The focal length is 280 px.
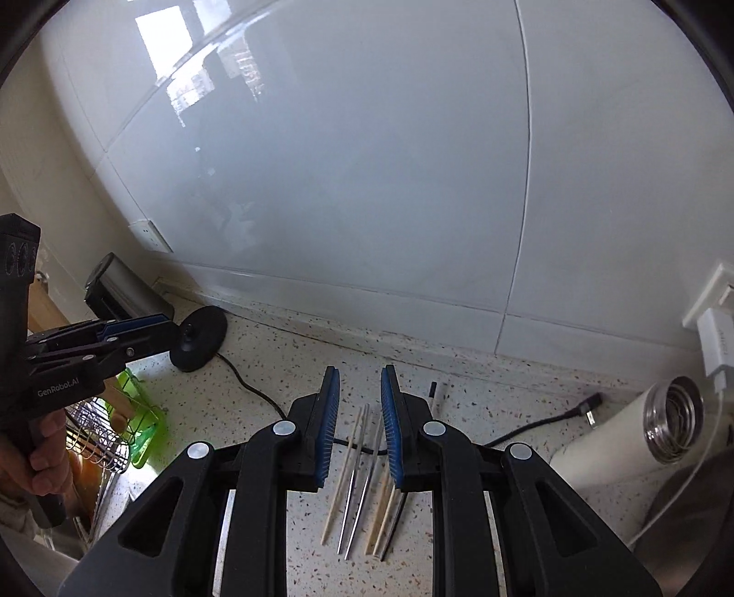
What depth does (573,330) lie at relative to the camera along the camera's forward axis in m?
0.228

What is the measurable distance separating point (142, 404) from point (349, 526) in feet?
1.412

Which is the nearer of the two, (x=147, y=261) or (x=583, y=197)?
(x=583, y=197)

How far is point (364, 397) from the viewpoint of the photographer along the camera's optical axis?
1.233ft

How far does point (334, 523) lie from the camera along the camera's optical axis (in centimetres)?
27.2

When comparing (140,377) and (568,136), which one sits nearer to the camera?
(568,136)

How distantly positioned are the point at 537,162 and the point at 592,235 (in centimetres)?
7.0

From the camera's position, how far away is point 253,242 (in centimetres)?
33.9

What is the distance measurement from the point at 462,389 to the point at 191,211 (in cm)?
45.0

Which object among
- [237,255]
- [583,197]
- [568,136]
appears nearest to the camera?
[568,136]

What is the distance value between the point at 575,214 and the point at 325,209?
0.682 feet

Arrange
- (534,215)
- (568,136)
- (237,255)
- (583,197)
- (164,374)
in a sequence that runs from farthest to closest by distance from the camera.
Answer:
(164,374), (237,255), (534,215), (583,197), (568,136)

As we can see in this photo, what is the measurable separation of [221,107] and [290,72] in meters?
0.085

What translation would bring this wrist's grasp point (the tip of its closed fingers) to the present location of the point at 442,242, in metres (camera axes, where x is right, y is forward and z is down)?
(0.065, 0.095, -0.090)

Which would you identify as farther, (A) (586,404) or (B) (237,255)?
(B) (237,255)

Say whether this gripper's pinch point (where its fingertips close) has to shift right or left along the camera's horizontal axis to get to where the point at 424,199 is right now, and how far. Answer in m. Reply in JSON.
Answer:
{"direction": "right", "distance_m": 0.046}

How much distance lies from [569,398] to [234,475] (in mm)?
392

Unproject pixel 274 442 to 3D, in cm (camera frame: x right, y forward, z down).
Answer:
(-2.5, 7.1, 3.8)

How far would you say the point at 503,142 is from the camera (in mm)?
136

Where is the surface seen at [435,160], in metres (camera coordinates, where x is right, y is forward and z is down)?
(0.049, 0.168, -0.099)

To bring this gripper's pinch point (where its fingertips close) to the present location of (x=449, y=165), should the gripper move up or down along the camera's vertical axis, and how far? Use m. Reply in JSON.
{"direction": "up", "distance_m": 0.132}

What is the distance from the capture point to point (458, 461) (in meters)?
0.065

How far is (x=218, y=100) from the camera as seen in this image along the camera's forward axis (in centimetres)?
17.6

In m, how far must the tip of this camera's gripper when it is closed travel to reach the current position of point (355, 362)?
0.291

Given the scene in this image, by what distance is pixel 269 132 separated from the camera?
195mm

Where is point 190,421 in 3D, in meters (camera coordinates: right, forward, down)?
(-0.307, 0.411, 0.204)

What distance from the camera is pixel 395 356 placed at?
0.393m
